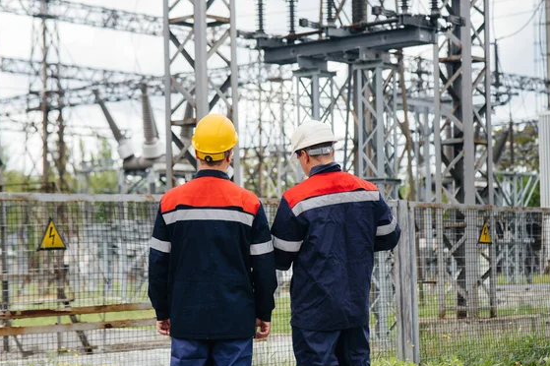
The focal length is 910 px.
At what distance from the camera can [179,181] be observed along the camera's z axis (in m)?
29.1

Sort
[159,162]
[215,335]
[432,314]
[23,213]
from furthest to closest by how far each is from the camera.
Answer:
1. [159,162]
2. [432,314]
3. [23,213]
4. [215,335]

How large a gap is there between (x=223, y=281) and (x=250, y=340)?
0.40 m

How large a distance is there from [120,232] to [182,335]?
8.86 feet

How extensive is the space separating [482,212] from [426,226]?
94cm

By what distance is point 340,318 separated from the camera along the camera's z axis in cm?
557

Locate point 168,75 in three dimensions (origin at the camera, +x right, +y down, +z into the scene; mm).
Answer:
(-1528, -1549, 13079)

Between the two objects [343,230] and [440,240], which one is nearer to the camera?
[343,230]

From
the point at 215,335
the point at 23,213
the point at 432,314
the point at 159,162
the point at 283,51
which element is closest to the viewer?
the point at 215,335

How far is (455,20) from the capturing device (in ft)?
49.4

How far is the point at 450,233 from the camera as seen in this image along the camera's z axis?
10.1 meters

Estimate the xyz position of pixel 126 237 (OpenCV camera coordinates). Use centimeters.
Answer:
(-127, 47, 776)

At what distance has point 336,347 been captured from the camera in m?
5.79

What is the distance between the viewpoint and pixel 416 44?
1530cm

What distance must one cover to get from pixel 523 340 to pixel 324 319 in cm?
557

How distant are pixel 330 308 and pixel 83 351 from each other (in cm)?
295

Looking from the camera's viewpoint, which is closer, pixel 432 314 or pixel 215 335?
pixel 215 335

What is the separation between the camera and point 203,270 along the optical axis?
5149mm

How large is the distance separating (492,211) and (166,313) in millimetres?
5914

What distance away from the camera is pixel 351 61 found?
16761 mm

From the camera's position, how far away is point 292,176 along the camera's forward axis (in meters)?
60.2

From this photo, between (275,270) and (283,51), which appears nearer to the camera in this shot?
(275,270)

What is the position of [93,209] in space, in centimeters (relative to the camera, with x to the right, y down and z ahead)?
(-148, 21, 746)
